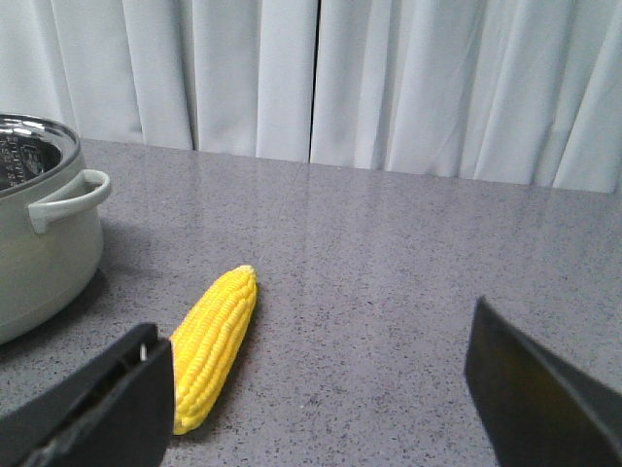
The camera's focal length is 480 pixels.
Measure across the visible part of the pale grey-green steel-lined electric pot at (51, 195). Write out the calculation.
True size ≈ 17.7 cm
Edges: (55, 122), (55, 312)
Size in pixels = 312 − 122 = 190 px
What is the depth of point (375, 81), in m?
0.716
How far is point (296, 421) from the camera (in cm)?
34.5
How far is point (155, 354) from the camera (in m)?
0.104
